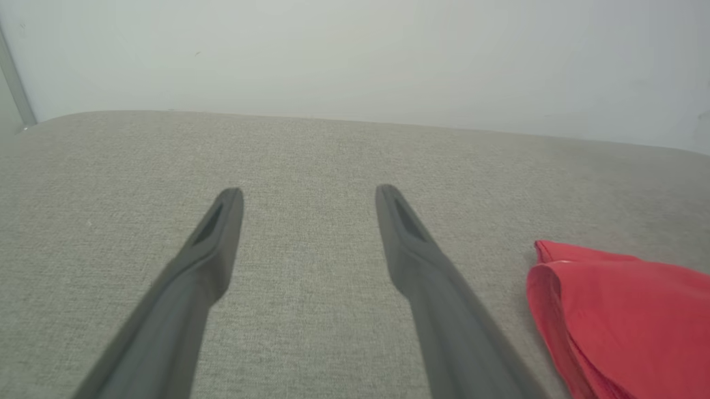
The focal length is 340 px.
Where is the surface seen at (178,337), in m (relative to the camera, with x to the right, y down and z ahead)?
(-0.034, 0.026, 0.063)

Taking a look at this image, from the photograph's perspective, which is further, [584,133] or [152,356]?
[584,133]

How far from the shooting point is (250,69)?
0.584 m

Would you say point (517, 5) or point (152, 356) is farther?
point (517, 5)

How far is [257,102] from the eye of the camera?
622 millimetres

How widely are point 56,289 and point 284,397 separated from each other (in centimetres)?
16.0

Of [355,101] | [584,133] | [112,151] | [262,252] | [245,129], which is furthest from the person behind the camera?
[584,133]

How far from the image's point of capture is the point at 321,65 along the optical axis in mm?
592

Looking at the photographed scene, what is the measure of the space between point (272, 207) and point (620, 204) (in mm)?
355

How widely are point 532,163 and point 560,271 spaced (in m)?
0.243

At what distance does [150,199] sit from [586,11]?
74.8 cm

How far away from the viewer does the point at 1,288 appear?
0.634ft

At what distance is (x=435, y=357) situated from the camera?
6.7cm

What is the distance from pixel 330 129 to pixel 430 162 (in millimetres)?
142

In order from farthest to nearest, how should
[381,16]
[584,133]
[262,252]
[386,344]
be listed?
[584,133]
[381,16]
[262,252]
[386,344]

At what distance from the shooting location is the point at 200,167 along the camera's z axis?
32.3 centimetres

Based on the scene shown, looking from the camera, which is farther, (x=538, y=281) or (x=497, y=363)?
(x=538, y=281)

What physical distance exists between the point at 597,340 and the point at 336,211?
190 mm

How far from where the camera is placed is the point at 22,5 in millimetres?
473

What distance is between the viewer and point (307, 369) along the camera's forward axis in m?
0.191

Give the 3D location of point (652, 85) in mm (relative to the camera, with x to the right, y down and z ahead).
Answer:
(606, -233, 697)

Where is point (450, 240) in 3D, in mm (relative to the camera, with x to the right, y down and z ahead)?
(76, 32, 283)

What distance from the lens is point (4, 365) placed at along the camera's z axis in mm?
162
